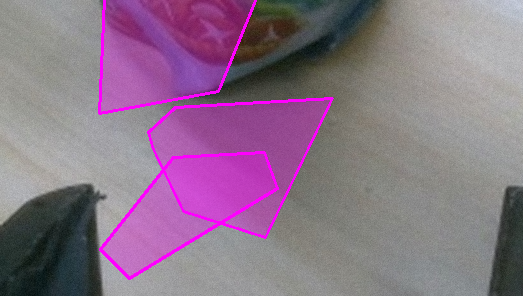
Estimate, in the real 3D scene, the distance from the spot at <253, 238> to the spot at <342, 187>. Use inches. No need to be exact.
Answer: The real-world distance between the spot at <253, 238> and the spot at <342, 187> is approximately 1 in.
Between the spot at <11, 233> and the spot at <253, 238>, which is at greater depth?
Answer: Out of the spot at <11, 233> and the spot at <253, 238>, the one further from the camera is the spot at <253, 238>.
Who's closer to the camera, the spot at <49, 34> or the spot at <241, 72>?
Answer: Comparing how far the spot at <49, 34> and the spot at <241, 72> are from the camera, the nearer is the spot at <241, 72>.
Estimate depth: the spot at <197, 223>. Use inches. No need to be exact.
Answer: Along the camera's viewing axis, the spot at <197, 223> is 5 in out.
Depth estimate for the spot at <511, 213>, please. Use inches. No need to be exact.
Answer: The camera depth at the spot at <511, 213> is 4 in.
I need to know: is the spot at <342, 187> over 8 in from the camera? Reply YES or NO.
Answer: NO.
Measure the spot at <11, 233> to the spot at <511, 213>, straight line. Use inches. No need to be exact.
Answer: The Euclidean distance from the spot at <11, 233> to the spot at <511, 213> measures 3 in.
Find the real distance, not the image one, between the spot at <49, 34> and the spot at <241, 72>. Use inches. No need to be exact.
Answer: In the real scene, the spot at <49, 34> and the spot at <241, 72> are separated by 3 in, point to point.
